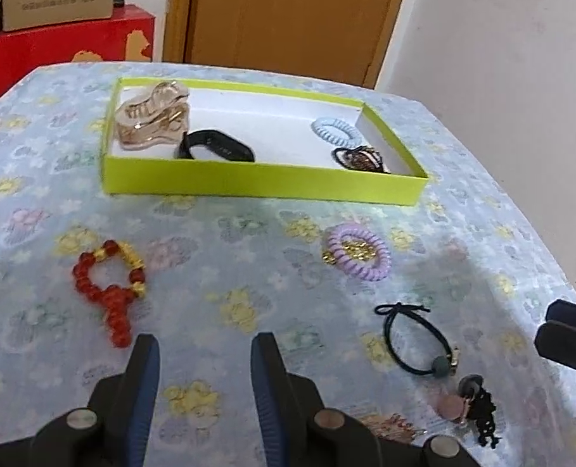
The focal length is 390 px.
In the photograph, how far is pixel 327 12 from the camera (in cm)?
112.3

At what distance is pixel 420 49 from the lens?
1.35 meters

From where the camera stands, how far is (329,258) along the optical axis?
0.864ft

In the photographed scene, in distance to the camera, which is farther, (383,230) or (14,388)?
(383,230)

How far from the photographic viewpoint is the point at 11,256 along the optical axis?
0.19 meters

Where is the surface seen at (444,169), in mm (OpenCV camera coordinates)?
(187, -74, 430)

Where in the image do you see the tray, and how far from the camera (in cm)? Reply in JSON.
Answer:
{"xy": [260, 187], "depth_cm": 28.4}

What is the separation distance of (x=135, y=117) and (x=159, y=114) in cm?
2.0

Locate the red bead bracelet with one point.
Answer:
[110, 290]

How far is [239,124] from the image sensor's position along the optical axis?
1.212 ft

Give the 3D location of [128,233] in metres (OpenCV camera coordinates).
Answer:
(-0.099, 0.000, 0.230)

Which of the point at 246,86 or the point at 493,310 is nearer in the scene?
the point at 493,310

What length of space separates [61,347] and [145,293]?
0.185ft

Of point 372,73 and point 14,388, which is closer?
point 14,388

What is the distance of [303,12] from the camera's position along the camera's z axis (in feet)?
3.53

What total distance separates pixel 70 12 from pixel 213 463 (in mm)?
815

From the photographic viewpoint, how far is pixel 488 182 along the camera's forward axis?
448mm

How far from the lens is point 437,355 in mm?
229

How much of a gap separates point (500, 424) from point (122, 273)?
25.8 cm
